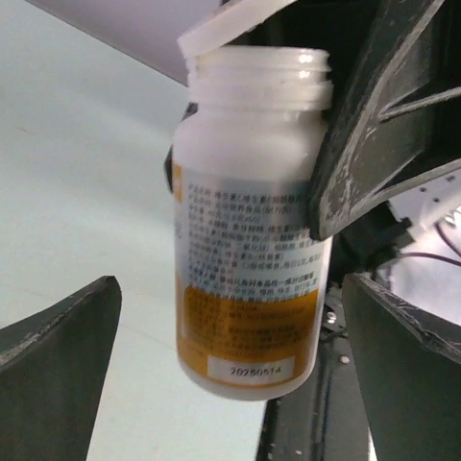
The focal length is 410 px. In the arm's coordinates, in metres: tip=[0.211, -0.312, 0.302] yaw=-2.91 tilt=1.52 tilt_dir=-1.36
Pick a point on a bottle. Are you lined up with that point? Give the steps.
Bottle: at (250, 258)
Going straight down, the gripper lands at: (229, 283)
Gap right in the image: about -0.010 m, ignoring height (the point only appears right of the landing spot because of the viewpoint)
Gap up in the image: about -0.015 m, ignoring height (the point only appears above the landing spot because of the viewpoint)
Image right, in the arm's axes = (cos(yaw), sin(yaw)) = (cos(-2.91), sin(-2.91)) = (-0.973, -0.230)
Image up, in the arm's axes = (-sin(yaw), cos(yaw)) = (0.230, -0.973)
Move = gap right * image right + gap up * image up = -0.010 * (-0.973, -0.230) + (-0.015) * (0.230, -0.973) = (0.006, 0.017) m
Target = tip + move = (0.211, -0.312) + (0.006, 0.017) = (0.217, -0.295) m
Distance to move = sqrt(0.006^2 + 0.017^2) = 0.018 m
Lined up (within 0.02 m)? 0.018 < 0.02, so yes
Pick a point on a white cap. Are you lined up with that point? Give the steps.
White cap: at (206, 38)
Going straight down, the gripper lands at: (229, 283)
Gap right in the image: about -0.035 m
Gap up in the image: about 0.024 m
Image right, in the arm's axes = (cos(yaw), sin(yaw)) = (cos(-2.91), sin(-2.91)) = (-0.973, -0.230)
Image up, in the arm's axes = (-sin(yaw), cos(yaw)) = (0.230, -0.973)
Move = gap right * image right + gap up * image up = -0.035 * (-0.973, -0.230) + 0.024 * (0.230, -0.973) = (0.040, -0.015) m
Target = tip + move = (0.211, -0.312) + (0.040, -0.015) = (0.251, -0.327) m
Distance to move = sqrt(0.040^2 + (-0.015)^2) = 0.043 m
Lined up (within 0.02 m)? 0.043 >= 0.02, so no
